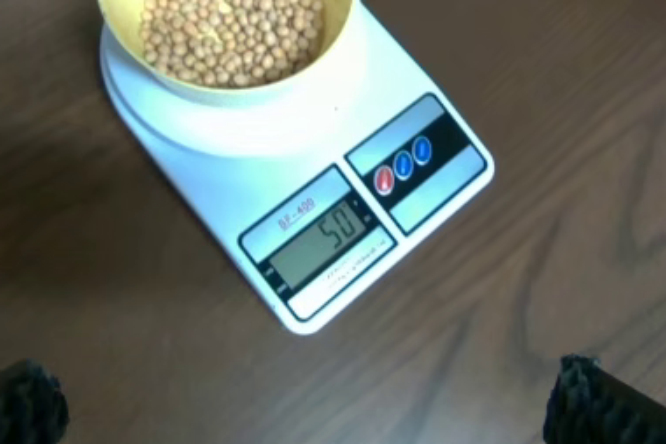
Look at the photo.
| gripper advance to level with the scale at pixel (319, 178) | 20.4 centimetres |
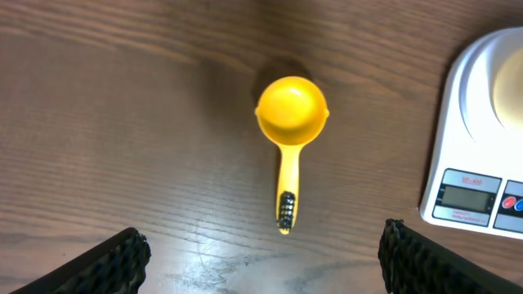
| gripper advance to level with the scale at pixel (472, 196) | 15.4 centimetres |
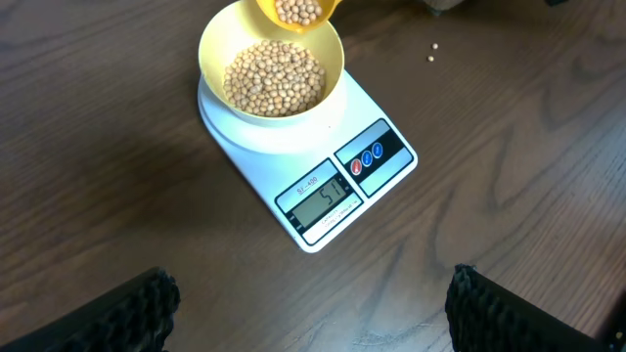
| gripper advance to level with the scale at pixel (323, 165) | 20.5 centimetres |
